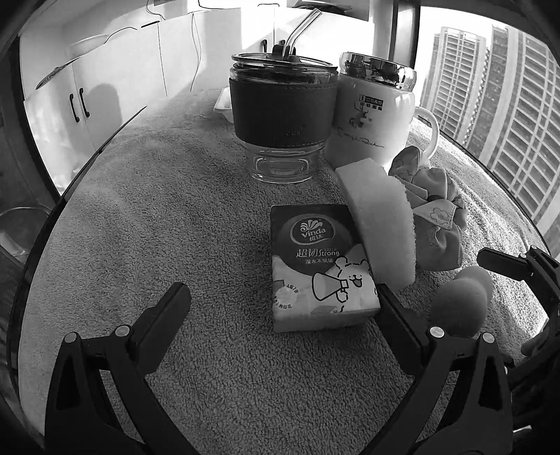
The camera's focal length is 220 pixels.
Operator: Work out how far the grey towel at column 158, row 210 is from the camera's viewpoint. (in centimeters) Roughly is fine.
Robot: Depth: 17 cm.
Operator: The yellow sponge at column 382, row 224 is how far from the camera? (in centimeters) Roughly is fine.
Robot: The yellow sponge at column 382, row 224 sits about 9 cm away.
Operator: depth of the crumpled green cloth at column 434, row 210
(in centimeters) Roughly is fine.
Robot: Somewhere near 11 cm.
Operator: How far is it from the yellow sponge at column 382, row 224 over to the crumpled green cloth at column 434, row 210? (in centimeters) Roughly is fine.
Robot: Roughly 5 cm in a straight line.
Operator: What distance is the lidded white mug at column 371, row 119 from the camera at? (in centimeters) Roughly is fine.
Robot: Maybe 16 cm.
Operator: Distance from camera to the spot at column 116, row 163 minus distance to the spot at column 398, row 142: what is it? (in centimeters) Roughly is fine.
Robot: The spot at column 116, row 163 is 7 cm farther back.
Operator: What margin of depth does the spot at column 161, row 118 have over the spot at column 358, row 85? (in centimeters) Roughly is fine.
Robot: Depth difference is 21 cm.
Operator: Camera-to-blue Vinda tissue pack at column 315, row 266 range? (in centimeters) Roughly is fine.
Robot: Maybe 10 cm.
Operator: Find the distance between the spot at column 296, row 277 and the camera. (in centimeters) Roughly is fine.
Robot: Maybe 10 cm.
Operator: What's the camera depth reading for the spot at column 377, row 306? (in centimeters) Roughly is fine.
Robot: The depth is 9 cm.
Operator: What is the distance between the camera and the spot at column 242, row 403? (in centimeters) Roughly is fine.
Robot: The camera is 8 cm from the spot at column 242, row 403.
